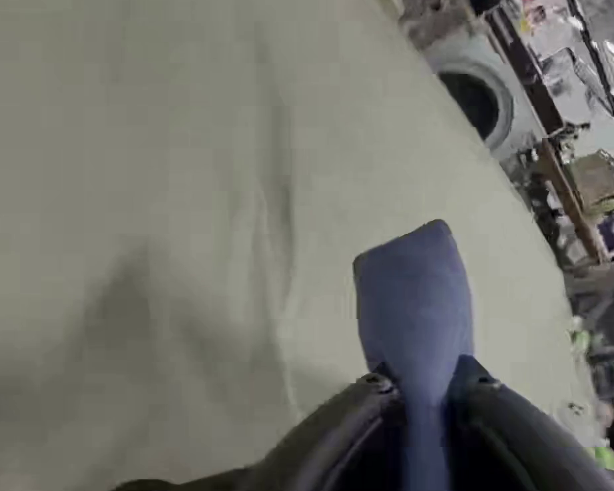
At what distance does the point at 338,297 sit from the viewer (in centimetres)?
29.3

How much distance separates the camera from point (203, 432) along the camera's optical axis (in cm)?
17.9

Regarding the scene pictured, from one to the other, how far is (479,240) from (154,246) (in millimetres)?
556

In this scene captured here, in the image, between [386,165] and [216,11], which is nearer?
[216,11]

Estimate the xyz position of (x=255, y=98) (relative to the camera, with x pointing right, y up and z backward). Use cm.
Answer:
(-4.7, 11.7, -29.8)

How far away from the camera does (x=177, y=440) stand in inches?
6.63

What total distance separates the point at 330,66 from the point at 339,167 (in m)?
0.15

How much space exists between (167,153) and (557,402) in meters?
0.75

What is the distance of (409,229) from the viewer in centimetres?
42.6

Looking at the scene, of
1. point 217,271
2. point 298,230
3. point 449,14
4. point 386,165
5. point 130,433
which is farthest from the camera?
point 449,14

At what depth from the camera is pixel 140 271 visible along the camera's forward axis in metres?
0.19

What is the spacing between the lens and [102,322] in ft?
0.55

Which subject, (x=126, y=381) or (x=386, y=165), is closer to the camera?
(x=126, y=381)

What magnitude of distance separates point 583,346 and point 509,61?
3.326 ft

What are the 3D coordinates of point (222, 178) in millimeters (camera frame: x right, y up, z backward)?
(-57, 43, -250)

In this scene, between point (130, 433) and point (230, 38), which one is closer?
point (130, 433)

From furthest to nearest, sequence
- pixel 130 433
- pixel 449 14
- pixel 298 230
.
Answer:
pixel 449 14 > pixel 298 230 > pixel 130 433

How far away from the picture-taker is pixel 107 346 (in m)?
0.17

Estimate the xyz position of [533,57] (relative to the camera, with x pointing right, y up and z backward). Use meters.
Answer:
(0.784, 0.679, -1.070)

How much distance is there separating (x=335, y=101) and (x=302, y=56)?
0.207 feet

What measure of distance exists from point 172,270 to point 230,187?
7.4cm

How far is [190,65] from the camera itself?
25.2cm

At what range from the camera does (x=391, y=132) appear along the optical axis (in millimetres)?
492
